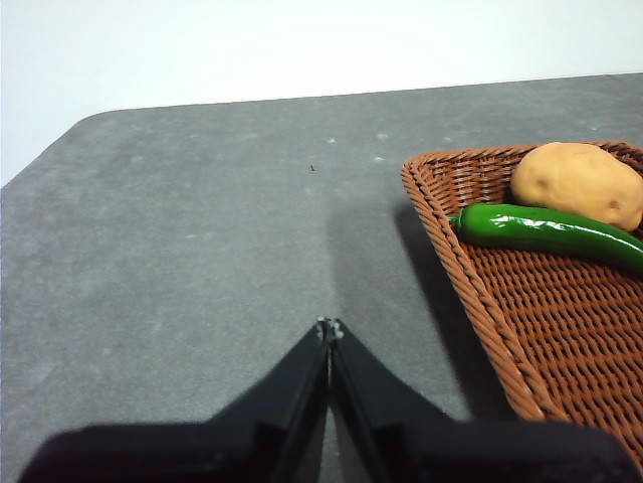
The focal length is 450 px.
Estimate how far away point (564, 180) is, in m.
0.32
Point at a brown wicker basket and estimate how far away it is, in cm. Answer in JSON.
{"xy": [557, 321], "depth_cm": 27.3}
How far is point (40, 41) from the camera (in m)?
0.66
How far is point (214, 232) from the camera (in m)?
0.40
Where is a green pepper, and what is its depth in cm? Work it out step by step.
Pixel: (485, 225)
Edges: (544, 251), (552, 209)
Span in pixels = sqrt((552 - 544)**2 + (251 - 209)**2) = 43 px
Real span ~ 3.0 cm
Depth = focal length * real span / span in pixels = 450 * 3.0 / 43 = 31.4 cm
